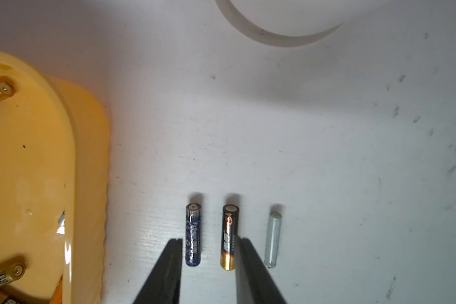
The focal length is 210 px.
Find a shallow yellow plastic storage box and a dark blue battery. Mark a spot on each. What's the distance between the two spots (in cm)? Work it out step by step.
Shallow yellow plastic storage box: pixel (11, 164), depth ≈ 18.5 cm
Dark blue battery: pixel (194, 208), depth ≈ 17.7 cm
Difference in the image plane ≈ 16.5 cm
Depth difference = 18.5 − 17.7 = 0.8 cm
Straight-line distance = √(difference in the image plane² + depth difference²) = √(16.5² + 0.8²) = 16.5 cm
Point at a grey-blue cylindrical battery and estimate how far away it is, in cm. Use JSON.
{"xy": [275, 219], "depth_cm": 17.5}
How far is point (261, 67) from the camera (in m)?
0.172
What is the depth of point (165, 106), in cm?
17.7
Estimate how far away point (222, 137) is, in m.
0.179
